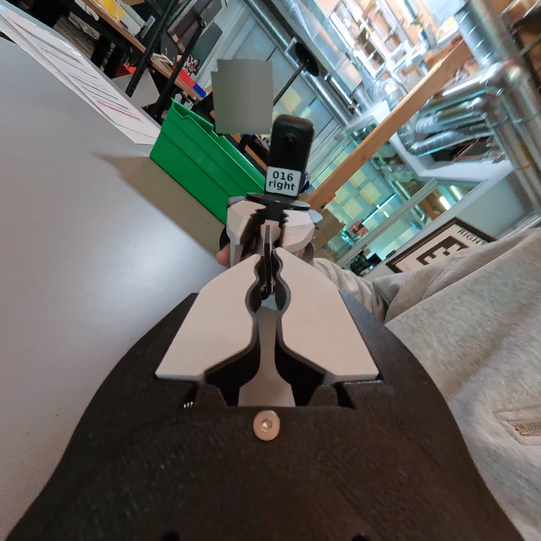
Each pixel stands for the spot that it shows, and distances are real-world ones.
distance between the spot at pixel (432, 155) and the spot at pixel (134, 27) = 610 centimeters
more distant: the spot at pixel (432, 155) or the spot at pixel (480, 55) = the spot at pixel (432, 155)
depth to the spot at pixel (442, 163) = 365 centimeters
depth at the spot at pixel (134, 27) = 443 centimeters
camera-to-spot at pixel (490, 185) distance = 253 centimeters
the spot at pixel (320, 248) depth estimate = 461 centimeters
